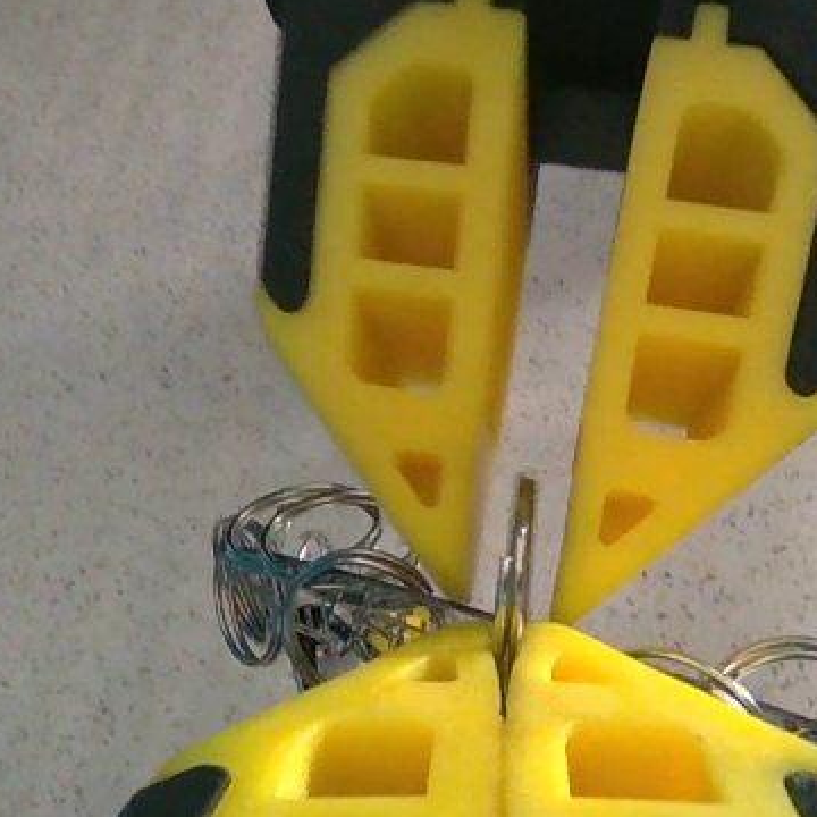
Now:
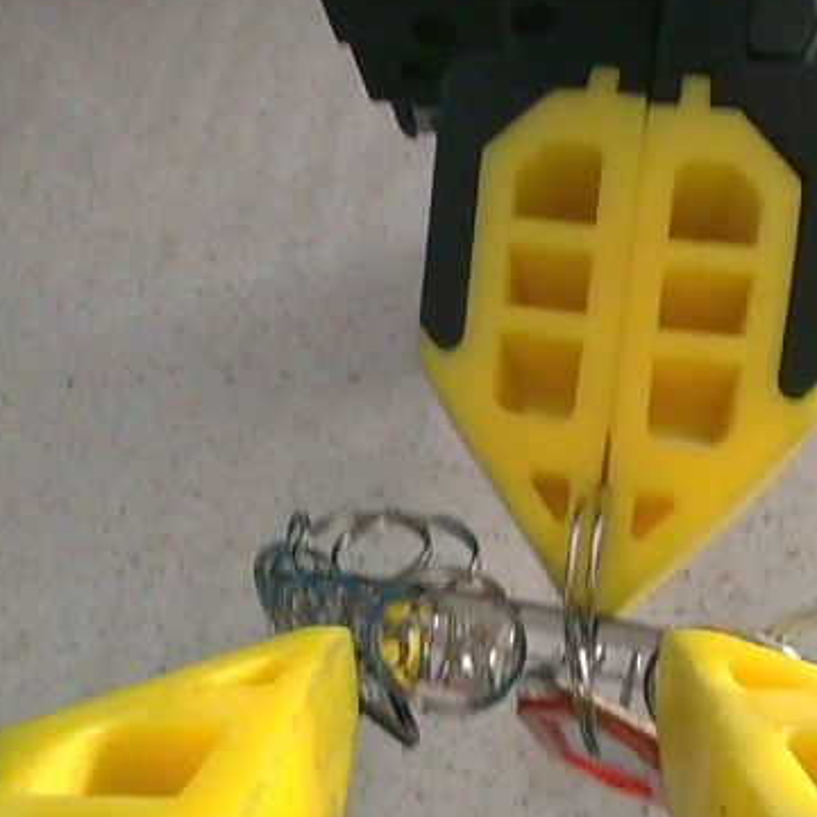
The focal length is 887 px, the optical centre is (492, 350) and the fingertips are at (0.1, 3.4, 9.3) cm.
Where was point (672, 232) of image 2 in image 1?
[671, 191]
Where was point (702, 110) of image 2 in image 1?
[716, 47]
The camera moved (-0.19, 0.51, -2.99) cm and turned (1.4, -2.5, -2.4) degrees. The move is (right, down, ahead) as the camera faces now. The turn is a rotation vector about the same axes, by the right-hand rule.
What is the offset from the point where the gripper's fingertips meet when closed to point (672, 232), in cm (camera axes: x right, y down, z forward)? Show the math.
Same point in image 1: (671, 191)
Lens distortion: small
Without the rotation = (671, 191) rotated by (-1.4, 2.5, 2.4) degrees = (717, 220)
Parallax in x = 717 - 672 = 45 px
Pixels from centre = 717 - 492 = 225 px
Depth = (focal length · move right - pixels from centre · move ahead) / parallax = (887 · (-0.19) - 225 · (-2.99)) / 45 = (-168.53 - (-672.75)) / 45 = 504.22 / 45 = 11.2 cm
Right of the camera = (x - centre x) · depth / focal length = (672 - 492) · 11.2 / 887 = 2.3 cm
Down from the camera = (y - centre y) · depth / focal length = (232 - 350) · 11.2 / 887 = -1.5 cm
Offset = (right, down, depth) - fingertips = (2.3, -1.5, 11.2) - (0.1, 3.4, 9.3) = (2.2, -4.9, 1.9) cm
Between the fingers? no
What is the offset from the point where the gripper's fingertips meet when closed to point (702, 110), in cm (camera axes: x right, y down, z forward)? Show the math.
Same point in image 1: (716, 47)
Lens distortion: small
Without the rotation = (716, 47) rotated by (-1.4, 2.5, 2.4) degrees = (768, 78)
Parallax in x = 768 - 702 = 66 px
Pixels from centre = 768 - 492 = 276 px
Depth = (focal length · move right - pixels from centre · move ahead) / parallax = (887 · (-0.19) - 276 · (-2.99)) / 66 = (-168.53 - (-825.24)) / 66 = 656.71 / 66 = 10.0 cm
Right of the camera = (x - centre x) · depth / focal length = (702 - 492) · 10.0 / 887 = 2.4 cm
Down from the camera = (y - centre y) · depth / focal length = (110 - 350) · 10.0 / 887 = -2.7 cm
Offset = (right, down, depth) - fingertips = (2.4, -2.7, 10.0) - (0.1, 3.4, 9.3) = (2.3, -6.1, 0.7) cm
Between the fingers? no
